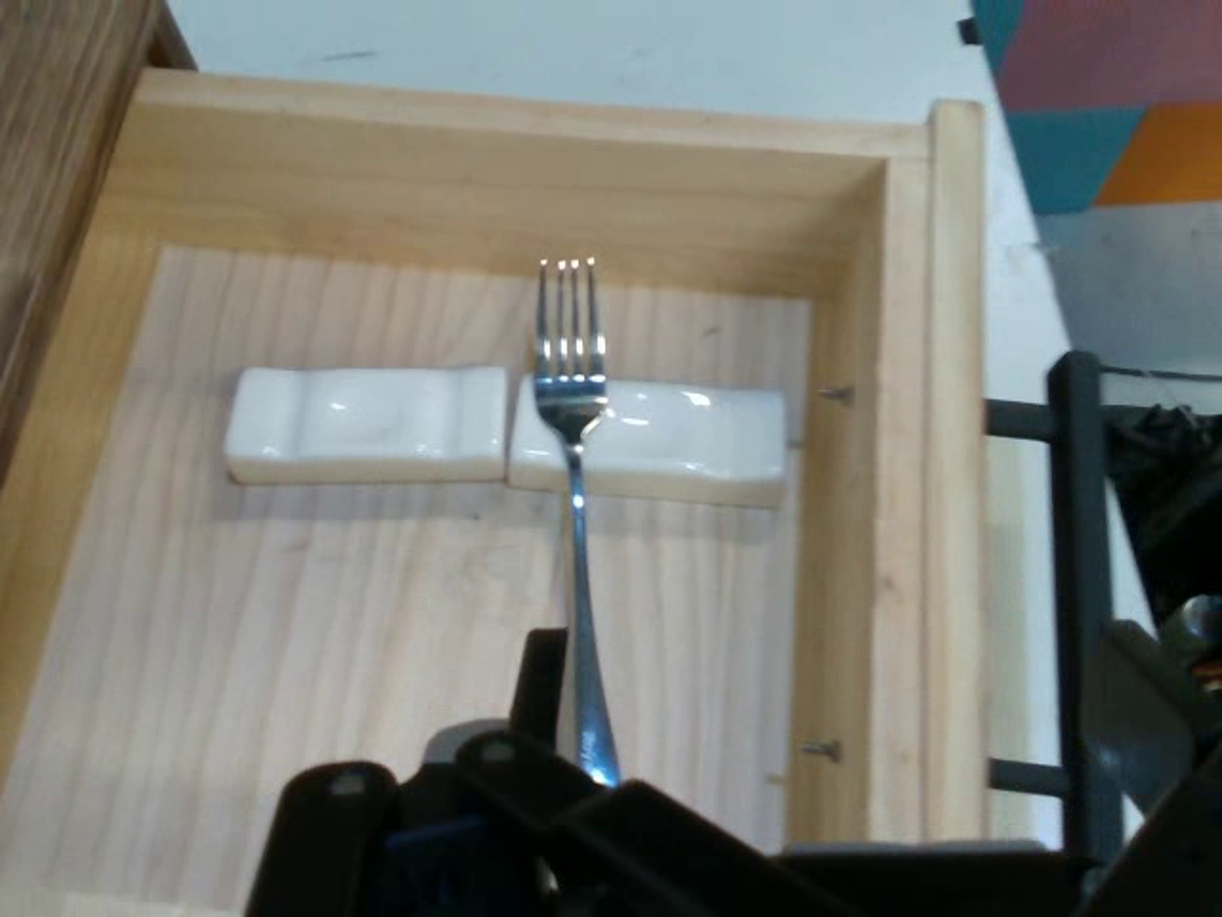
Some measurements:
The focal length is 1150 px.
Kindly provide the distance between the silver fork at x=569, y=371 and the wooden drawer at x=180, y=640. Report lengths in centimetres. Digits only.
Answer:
17.4
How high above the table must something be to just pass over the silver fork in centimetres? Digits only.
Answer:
6.1
